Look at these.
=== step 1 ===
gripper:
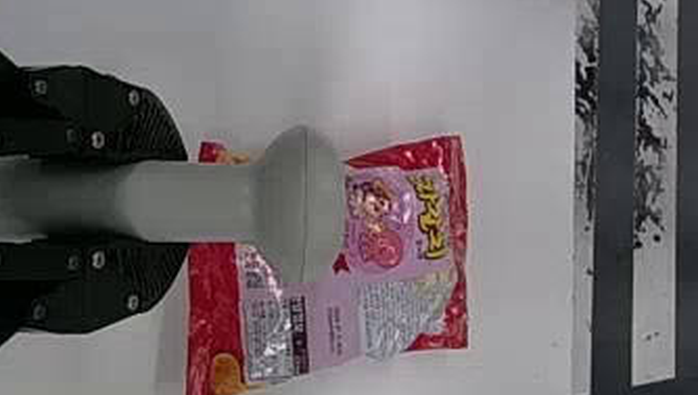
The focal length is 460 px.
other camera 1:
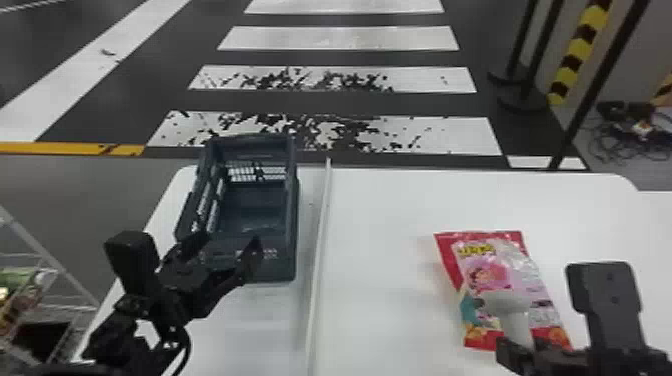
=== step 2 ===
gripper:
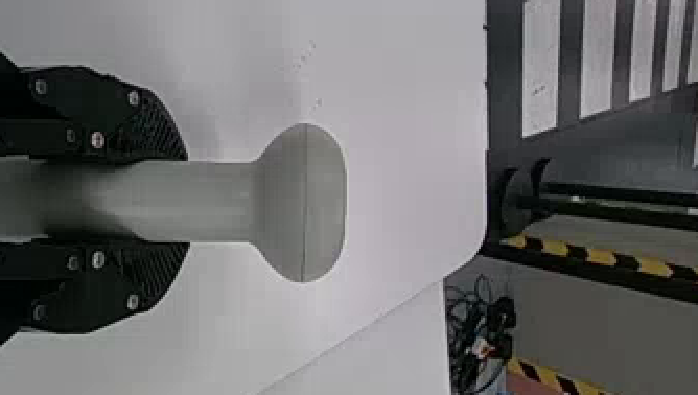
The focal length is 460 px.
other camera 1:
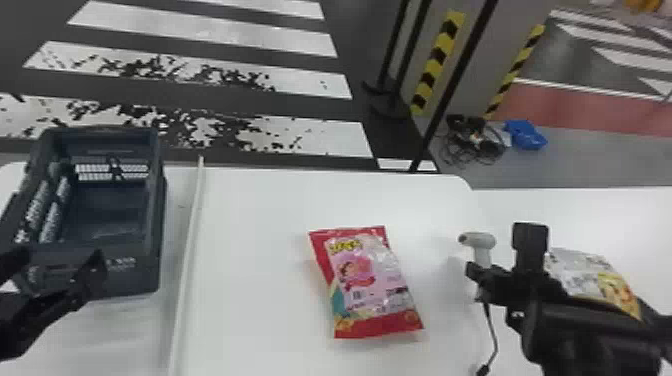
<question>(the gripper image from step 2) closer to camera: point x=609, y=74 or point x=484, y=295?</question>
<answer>Point x=484, y=295</answer>
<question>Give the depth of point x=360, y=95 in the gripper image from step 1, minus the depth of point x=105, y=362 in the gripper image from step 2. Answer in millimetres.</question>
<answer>183 mm</answer>
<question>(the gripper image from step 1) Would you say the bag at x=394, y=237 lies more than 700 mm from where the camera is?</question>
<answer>No</answer>
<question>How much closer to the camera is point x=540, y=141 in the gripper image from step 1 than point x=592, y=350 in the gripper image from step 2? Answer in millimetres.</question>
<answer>1486 mm</answer>
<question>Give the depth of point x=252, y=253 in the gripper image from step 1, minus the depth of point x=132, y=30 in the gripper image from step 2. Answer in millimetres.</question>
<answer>70 mm</answer>
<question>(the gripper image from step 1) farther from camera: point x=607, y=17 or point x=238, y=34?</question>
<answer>Point x=607, y=17</answer>
